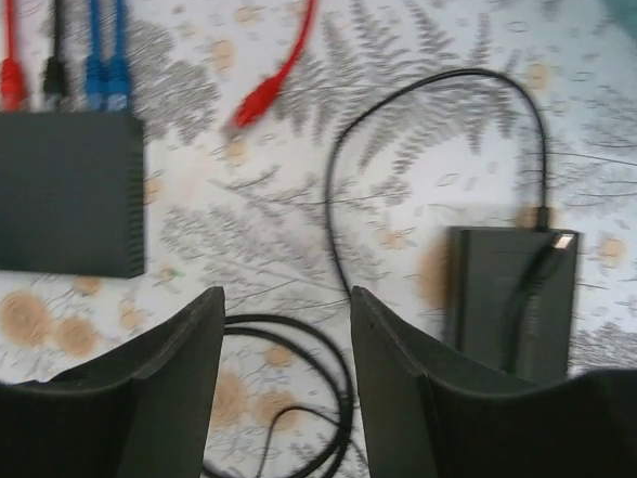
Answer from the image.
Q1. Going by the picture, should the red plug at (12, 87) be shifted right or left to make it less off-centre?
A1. Right

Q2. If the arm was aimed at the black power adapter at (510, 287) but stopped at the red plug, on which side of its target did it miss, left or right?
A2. Left

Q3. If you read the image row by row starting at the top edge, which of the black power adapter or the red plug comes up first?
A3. The red plug

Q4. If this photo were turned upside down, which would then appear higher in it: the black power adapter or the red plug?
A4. The black power adapter

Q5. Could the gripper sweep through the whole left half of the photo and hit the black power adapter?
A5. No

